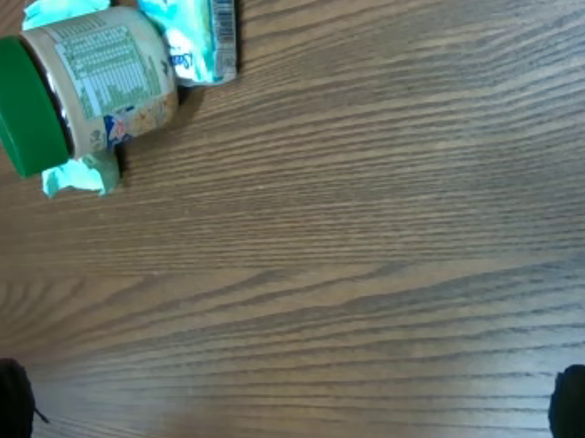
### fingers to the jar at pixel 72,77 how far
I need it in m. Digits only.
0.200

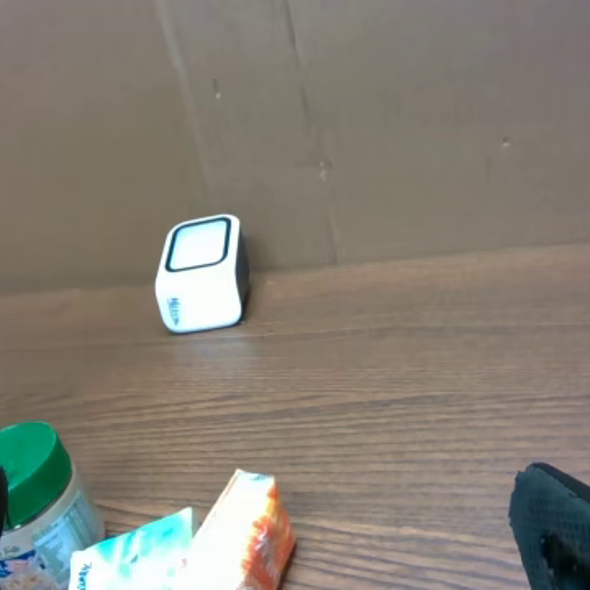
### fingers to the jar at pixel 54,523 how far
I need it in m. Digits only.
0.235

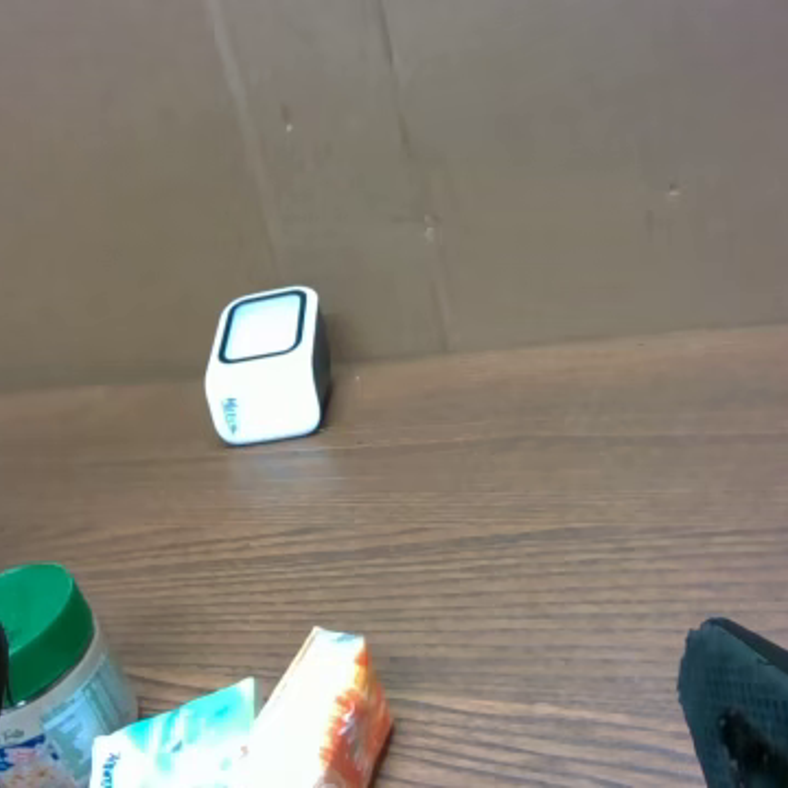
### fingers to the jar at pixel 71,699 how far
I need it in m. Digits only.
0.235

